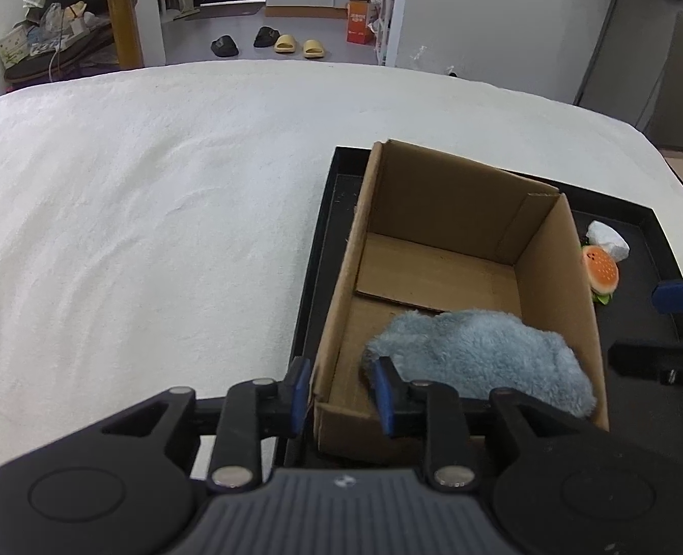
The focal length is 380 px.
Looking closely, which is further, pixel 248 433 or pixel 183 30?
pixel 183 30

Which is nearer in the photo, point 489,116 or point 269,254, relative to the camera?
point 269,254

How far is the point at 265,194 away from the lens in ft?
1.264

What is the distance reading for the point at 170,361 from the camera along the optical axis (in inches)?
10.38

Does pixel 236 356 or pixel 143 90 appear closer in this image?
pixel 236 356

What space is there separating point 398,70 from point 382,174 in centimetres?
45.0

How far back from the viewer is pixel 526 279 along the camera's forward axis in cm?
29.5

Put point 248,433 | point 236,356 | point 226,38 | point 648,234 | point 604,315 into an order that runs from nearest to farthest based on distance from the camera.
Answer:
point 248,433
point 236,356
point 604,315
point 648,234
point 226,38

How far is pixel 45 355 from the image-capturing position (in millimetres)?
251

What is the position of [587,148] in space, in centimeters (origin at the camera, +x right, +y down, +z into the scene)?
(41.4, -21.7, 51.5)

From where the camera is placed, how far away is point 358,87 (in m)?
0.557

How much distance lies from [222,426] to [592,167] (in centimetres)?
61.6

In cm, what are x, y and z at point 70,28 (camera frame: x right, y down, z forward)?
(-99.8, -91.3, 89.3)

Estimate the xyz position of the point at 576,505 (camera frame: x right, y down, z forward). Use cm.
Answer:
(3.9, 3.8, 4.6)

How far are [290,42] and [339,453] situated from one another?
2.028 metres

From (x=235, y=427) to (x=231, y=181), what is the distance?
36.0 centimetres

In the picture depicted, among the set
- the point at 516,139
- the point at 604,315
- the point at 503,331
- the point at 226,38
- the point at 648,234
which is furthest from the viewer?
the point at 226,38

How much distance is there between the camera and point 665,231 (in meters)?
0.399

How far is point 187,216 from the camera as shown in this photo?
0.360 m

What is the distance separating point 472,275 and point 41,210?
1.615ft

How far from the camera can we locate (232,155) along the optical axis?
16.88 inches

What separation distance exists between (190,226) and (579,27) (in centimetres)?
175.5

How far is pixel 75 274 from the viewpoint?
0.305 m
